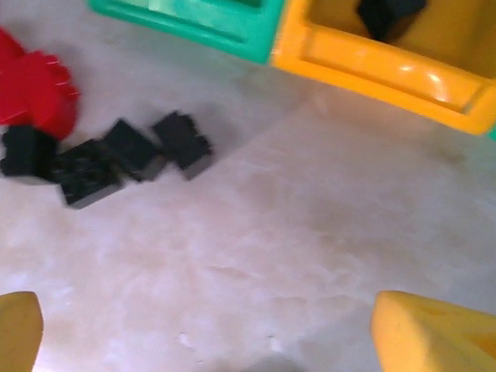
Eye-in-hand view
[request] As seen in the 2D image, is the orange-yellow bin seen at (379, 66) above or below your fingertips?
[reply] above
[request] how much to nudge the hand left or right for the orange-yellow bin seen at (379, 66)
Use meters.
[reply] right by 0.092
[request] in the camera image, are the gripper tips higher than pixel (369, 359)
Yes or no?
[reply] yes
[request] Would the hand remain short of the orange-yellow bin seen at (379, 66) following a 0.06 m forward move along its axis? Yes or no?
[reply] yes
